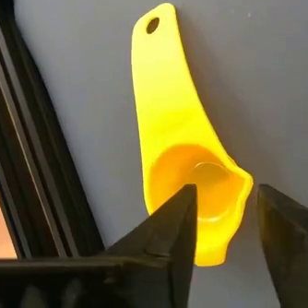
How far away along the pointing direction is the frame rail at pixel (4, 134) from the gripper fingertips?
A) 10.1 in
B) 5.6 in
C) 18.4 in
B) 5.6 in

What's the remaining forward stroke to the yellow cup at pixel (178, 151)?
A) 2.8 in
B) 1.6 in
B) 1.6 in

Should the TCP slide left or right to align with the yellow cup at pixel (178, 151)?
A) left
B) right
A) left

